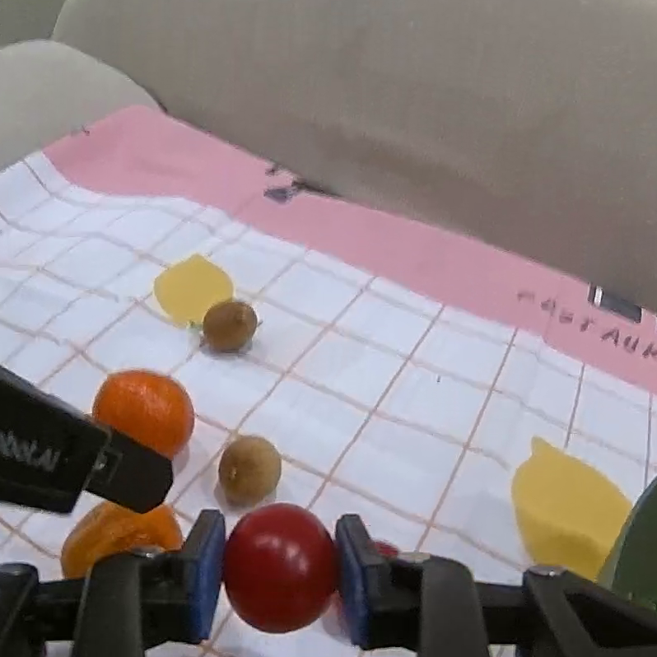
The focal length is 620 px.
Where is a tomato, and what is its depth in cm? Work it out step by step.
Position in the image: (280, 566)
Opposite edges: (281, 503), (281, 633)
Size in the image = 633 - 503 = 130 px
True size ≈ 3.0 cm
Distance from the camera = focal length × true size / size in the image = 620 × 3.0 / 130 = 14.3 cm
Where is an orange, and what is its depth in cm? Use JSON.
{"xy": [142, 411], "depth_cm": 24.3}
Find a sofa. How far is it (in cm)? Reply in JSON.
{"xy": [457, 74], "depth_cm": 44.2}
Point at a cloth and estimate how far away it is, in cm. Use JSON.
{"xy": [415, 397], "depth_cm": 30.6}
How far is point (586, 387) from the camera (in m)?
0.33
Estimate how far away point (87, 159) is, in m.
0.50
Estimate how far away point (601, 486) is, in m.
0.27
